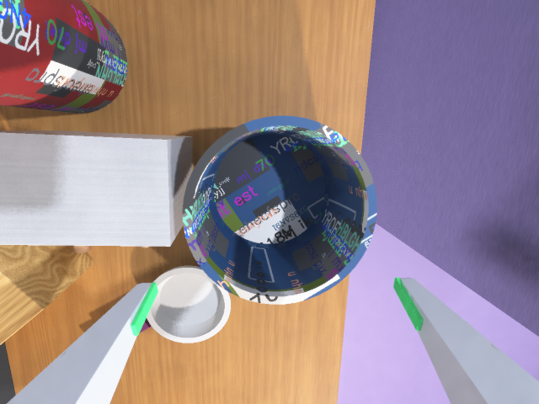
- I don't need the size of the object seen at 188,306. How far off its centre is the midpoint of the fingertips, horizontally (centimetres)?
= 9
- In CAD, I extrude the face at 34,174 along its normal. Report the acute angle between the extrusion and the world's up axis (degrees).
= 0
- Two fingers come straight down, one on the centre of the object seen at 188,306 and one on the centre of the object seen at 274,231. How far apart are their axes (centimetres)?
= 11
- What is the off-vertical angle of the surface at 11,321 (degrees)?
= 90
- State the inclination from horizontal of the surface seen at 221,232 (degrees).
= 85
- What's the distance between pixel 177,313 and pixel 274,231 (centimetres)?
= 10
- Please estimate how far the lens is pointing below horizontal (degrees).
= 76
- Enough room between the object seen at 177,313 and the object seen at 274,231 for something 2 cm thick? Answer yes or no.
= yes
